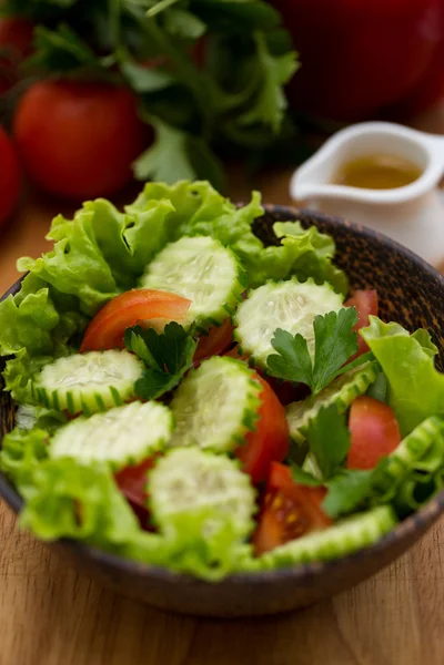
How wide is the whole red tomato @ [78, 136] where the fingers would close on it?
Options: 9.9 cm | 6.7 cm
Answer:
6.7 cm
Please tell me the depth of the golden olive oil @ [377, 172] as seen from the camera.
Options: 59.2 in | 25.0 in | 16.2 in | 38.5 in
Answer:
25.0 in
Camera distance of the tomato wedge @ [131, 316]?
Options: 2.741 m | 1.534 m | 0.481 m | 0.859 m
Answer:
0.481 m
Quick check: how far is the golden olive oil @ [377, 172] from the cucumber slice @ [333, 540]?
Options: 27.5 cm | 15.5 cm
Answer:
27.5 cm
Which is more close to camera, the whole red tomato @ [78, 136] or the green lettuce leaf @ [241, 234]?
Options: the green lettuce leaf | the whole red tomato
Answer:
the green lettuce leaf
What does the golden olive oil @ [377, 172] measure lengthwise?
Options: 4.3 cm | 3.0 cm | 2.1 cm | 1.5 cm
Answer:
4.3 cm
